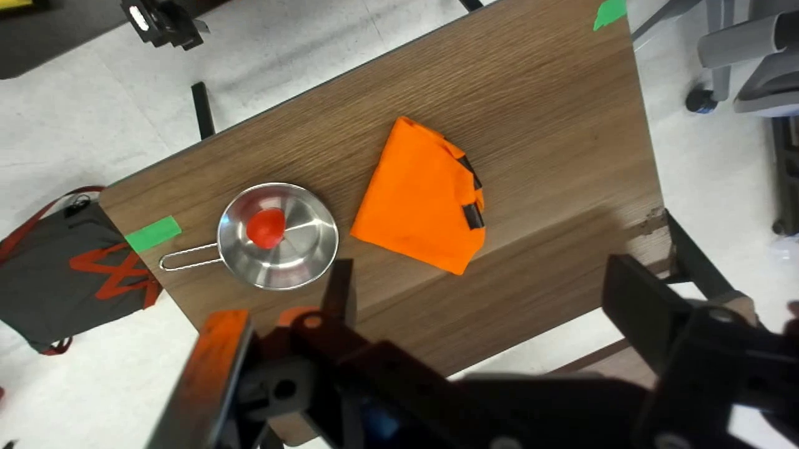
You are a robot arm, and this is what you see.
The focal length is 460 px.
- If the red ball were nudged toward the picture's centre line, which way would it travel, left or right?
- right
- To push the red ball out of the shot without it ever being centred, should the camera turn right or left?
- right
